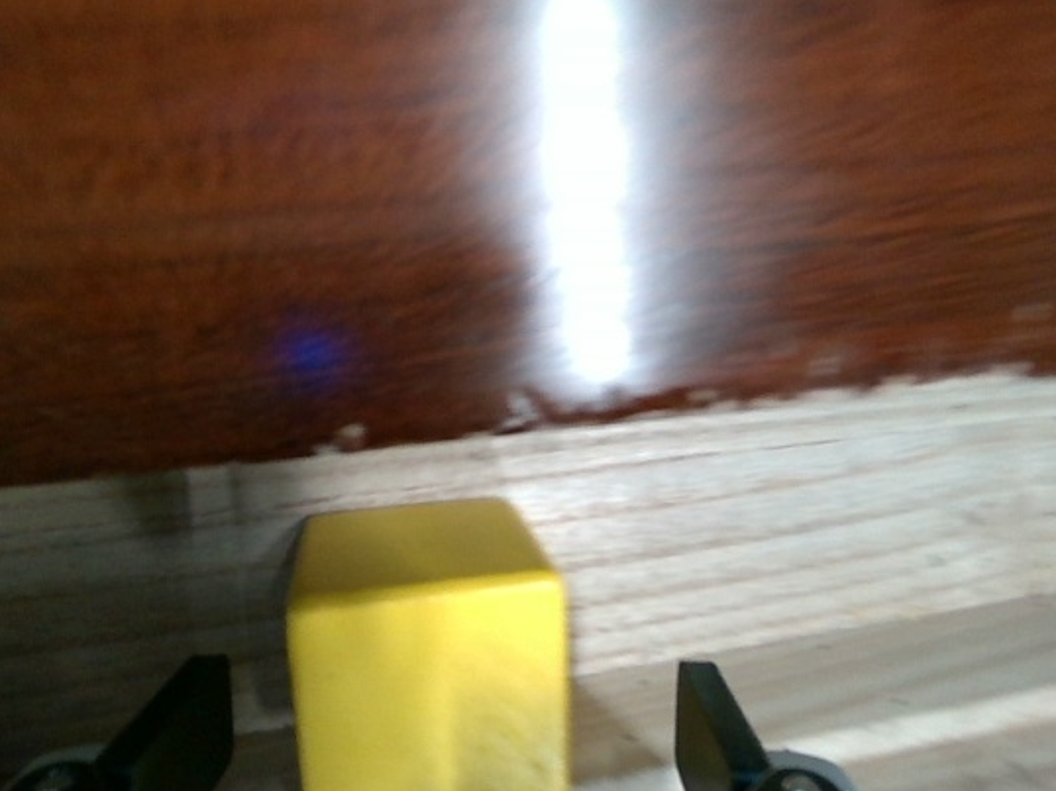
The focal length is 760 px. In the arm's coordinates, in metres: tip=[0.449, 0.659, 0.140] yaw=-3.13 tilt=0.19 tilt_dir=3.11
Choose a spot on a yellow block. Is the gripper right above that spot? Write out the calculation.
Yellow block: pixel (428, 668)
Spot straight below the gripper: (461, 679)
Error right in the picture: about -0.009 m
Error up in the picture: about 0.016 m
Picture right, in the arm's axes = (cos(yaw), sin(yaw)) = (cos(-3.13), sin(-3.13)) = (-1.000, -0.012)
Picture up, in the arm's axes = (-sin(yaw), cos(yaw)) = (0.012, -1.000)
Move = error right * picture right + error up * picture up = -0.009 * (-1.000, -0.012) + 0.016 * (0.012, -1.000) = (0.009, -0.016) m
Goal = tip + move = (0.449, 0.659) + (0.009, -0.016) = (0.458, 0.643) m
Distance to move = sqrt(0.009^2 + (-0.016)^2) = 0.018 m
Lined up (within 0.02 m)? 0.018 < 0.02, so yes
